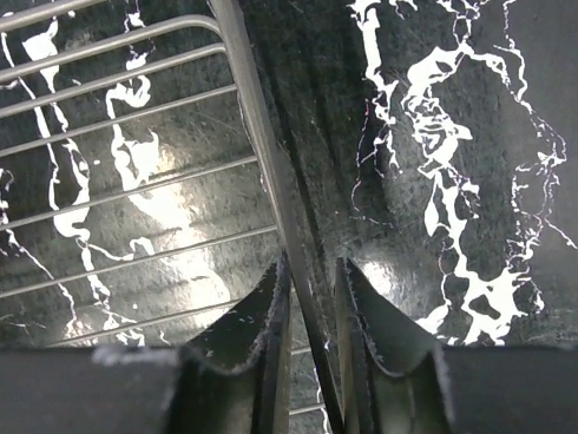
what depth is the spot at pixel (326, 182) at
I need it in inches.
about 8.5 in

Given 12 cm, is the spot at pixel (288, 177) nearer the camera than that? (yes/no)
no

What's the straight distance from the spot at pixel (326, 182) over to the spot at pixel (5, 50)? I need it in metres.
about 0.156 m

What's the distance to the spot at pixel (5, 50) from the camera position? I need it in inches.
about 8.4 in

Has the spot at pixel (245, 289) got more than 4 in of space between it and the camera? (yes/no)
yes

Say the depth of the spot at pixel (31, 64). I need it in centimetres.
about 21.4 cm

